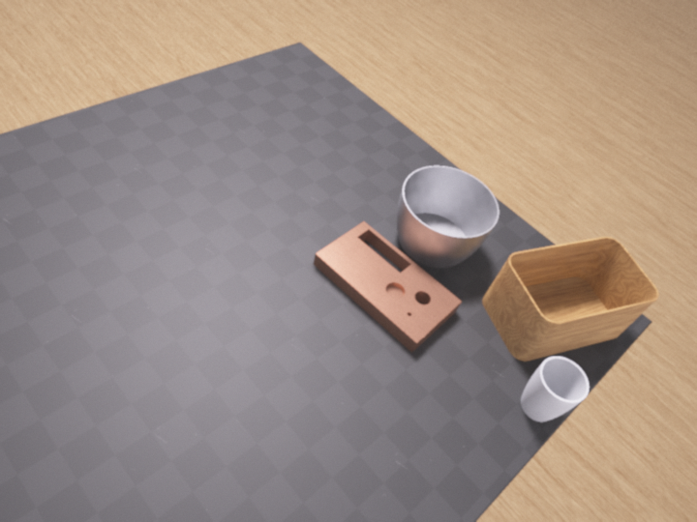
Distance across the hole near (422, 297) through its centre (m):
0.019
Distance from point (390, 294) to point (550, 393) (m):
0.202
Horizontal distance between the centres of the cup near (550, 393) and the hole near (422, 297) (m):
0.168
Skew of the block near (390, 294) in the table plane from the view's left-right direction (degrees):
44
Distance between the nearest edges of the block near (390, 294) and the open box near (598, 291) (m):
0.038
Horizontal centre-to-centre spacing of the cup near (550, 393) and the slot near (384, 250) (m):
0.244
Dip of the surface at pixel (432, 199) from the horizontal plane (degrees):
75
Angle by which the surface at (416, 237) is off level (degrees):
84
